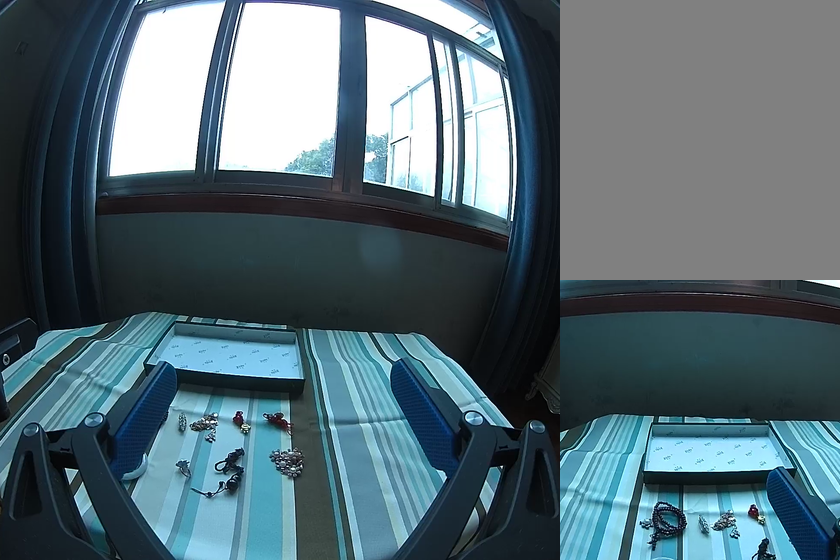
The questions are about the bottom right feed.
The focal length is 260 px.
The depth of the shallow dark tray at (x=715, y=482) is 50.8cm.
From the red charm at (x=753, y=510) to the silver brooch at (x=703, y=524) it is 9.4cm.
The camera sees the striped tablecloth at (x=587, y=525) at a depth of 38.0cm.
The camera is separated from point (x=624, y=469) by 53.5cm.
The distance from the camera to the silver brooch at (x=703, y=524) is 40.7cm.
